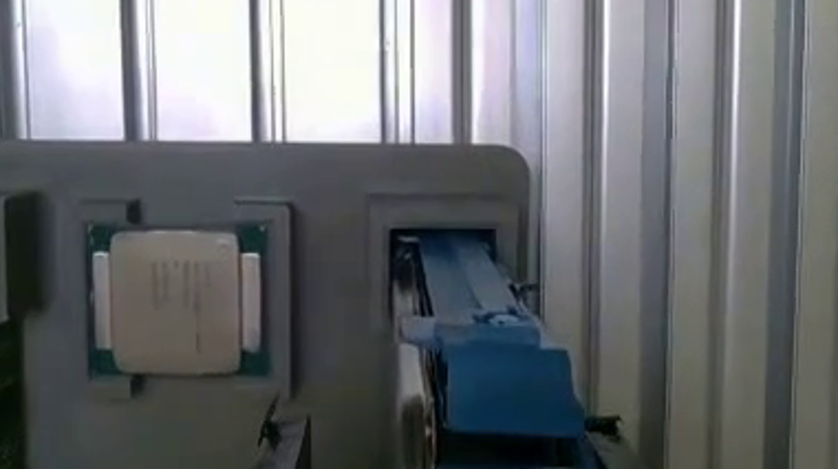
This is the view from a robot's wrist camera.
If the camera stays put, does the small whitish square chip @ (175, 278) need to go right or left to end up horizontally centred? right
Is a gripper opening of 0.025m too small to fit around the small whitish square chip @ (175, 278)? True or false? true
